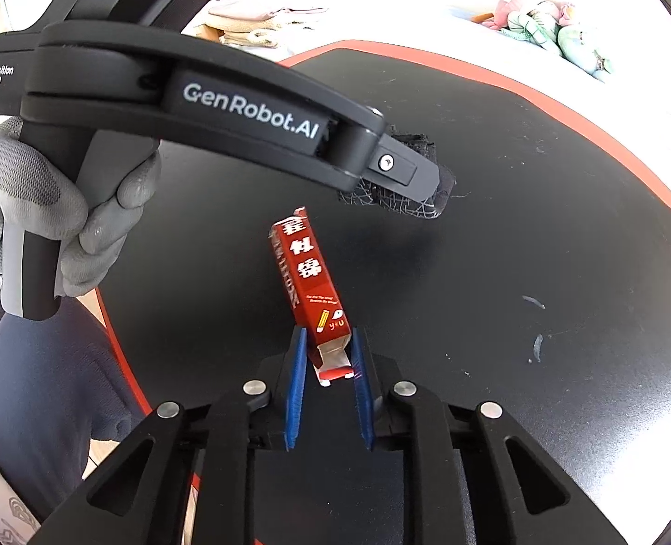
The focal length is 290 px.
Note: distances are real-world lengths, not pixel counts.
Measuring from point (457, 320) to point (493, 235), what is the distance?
62 mm

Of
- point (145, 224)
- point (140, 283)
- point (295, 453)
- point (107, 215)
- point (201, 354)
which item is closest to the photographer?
point (107, 215)

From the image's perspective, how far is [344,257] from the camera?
155 millimetres

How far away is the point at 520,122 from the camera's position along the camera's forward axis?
0.700 feet

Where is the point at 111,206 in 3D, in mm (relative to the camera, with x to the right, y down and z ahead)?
(-84, -24, 80)

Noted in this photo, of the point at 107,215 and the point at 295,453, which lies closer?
the point at 107,215

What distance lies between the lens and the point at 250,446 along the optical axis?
0.056 meters

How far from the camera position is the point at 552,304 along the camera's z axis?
125 millimetres

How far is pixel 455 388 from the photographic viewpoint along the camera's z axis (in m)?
0.114

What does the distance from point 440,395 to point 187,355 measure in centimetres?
12.8

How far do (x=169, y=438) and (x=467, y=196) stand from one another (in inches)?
7.69

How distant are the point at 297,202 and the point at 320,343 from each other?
9.9 cm

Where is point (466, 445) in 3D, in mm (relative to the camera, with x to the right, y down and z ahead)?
(38, 50, 64)

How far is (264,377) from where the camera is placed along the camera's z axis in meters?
0.086

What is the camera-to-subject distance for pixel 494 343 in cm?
12.1

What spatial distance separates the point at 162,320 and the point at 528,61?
3.177 feet

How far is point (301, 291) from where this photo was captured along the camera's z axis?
0.415 ft

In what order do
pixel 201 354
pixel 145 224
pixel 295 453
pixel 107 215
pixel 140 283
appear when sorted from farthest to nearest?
pixel 145 224
pixel 140 283
pixel 201 354
pixel 295 453
pixel 107 215

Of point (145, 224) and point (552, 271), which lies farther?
point (145, 224)

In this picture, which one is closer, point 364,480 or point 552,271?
point 364,480

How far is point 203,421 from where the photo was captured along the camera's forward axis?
0.068m

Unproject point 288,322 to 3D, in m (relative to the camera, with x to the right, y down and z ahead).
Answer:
(-0.023, 0.025, 0.139)

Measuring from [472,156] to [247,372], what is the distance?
0.691 ft
